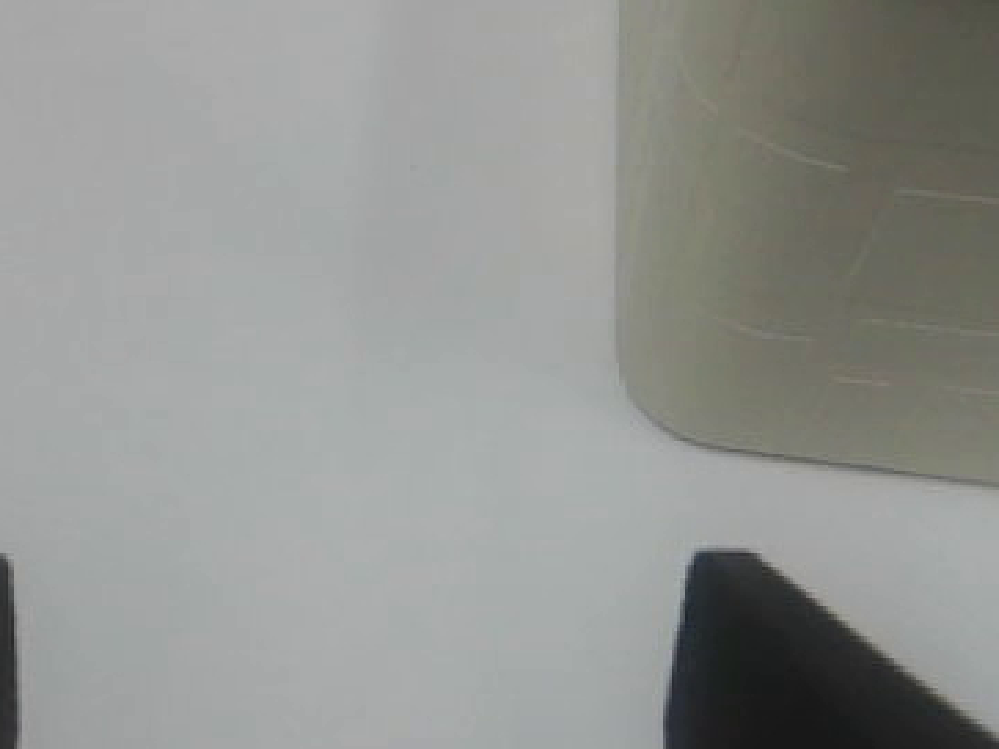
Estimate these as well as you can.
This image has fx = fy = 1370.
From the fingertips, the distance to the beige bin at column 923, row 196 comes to 25.5 centimetres.
